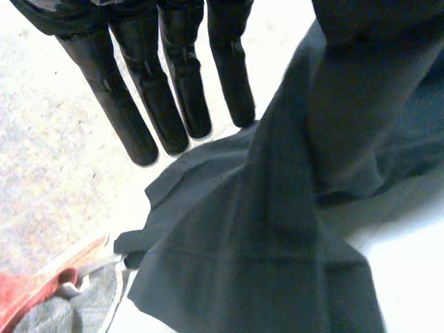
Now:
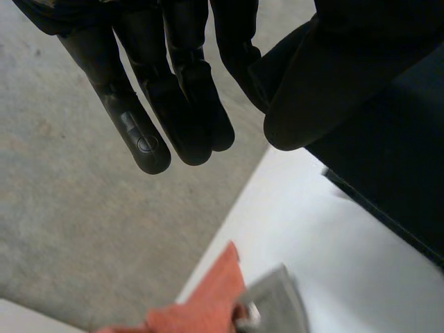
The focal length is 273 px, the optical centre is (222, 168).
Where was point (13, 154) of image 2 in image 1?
out of view
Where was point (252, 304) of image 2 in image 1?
[87, 277]
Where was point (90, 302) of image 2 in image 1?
out of view
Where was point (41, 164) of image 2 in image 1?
out of view
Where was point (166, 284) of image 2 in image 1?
[29, 256]
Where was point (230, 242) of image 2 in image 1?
[107, 233]
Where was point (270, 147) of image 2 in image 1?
hidden
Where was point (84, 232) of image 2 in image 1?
out of view
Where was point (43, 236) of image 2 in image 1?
out of view
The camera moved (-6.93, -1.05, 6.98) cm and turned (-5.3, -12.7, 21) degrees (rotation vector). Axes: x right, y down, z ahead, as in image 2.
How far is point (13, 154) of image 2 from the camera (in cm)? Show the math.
Match in image 1: out of view, so can't triangulate
Depth by eye ≈ 51.1 cm
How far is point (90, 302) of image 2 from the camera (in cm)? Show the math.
Match in image 1: out of view, so can't triangulate
Depth by eye ≈ 56.4 cm
